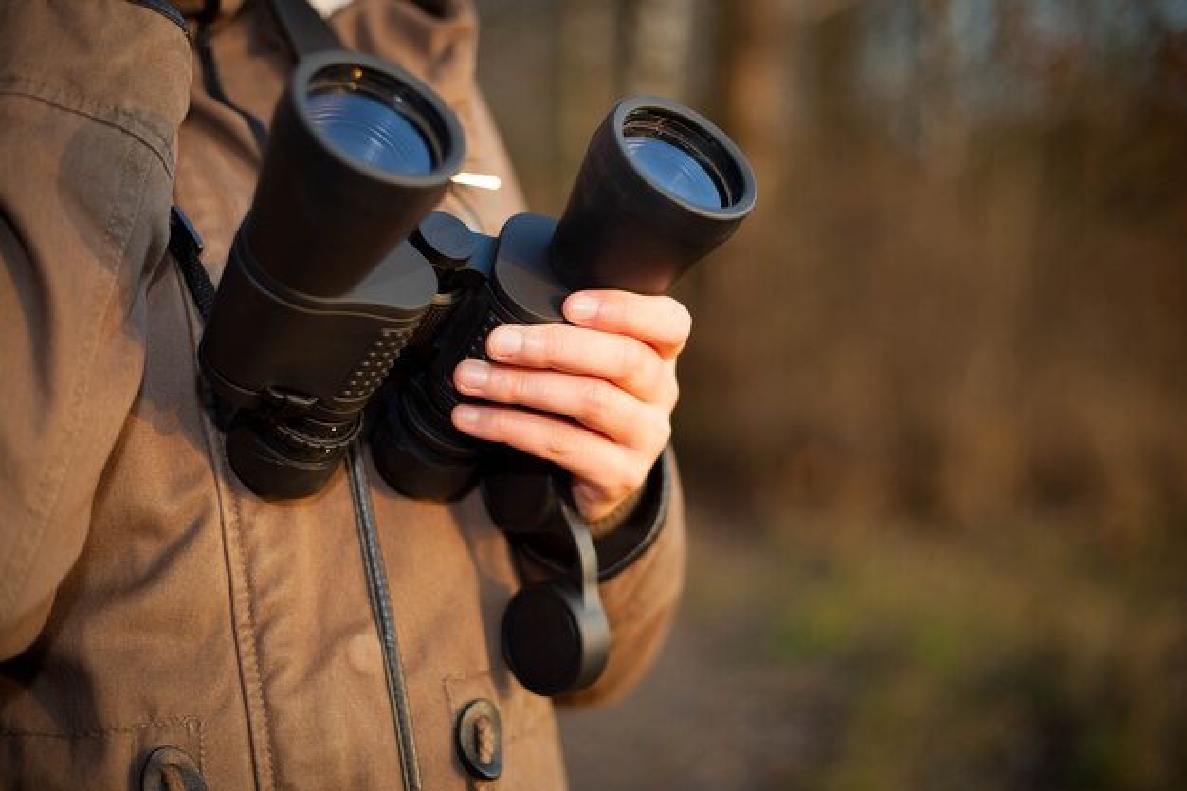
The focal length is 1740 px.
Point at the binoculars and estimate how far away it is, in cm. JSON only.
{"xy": [427, 279], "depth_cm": 63.3}
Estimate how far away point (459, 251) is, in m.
0.662
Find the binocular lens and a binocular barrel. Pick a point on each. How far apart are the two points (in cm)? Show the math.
Binocular lens: at (370, 122), depth ≈ 60.1 cm
Binocular barrel: at (325, 264), depth ≈ 58.6 cm
Offset in the image plane ≈ 5.2 cm
Depth offset = 60.1 - 58.6 = 1.5 cm
Total distance = sqrt(offset in the image plane^2 + depth offset^2) = sqrt(5.2^2 + 1.5^2) = 5.4 cm
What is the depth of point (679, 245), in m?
0.647
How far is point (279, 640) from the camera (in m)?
0.670
